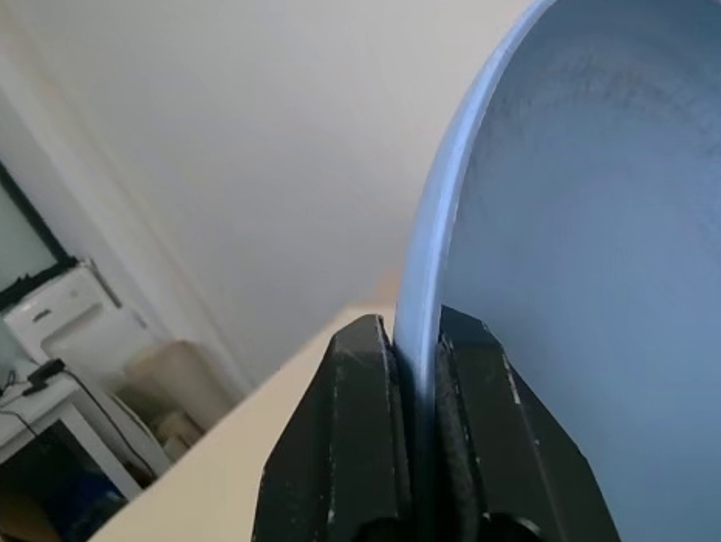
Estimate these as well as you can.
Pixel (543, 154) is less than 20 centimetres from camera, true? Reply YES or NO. YES
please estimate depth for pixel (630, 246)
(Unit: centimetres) Pixel (630, 246) sits about 15.4 centimetres away.
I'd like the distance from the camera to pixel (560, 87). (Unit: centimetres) Around 13.1 centimetres.
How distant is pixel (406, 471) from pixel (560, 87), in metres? It's about 0.097 metres.
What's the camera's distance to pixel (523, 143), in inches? The depth is 5.0 inches.
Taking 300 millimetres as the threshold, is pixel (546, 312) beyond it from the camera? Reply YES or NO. NO
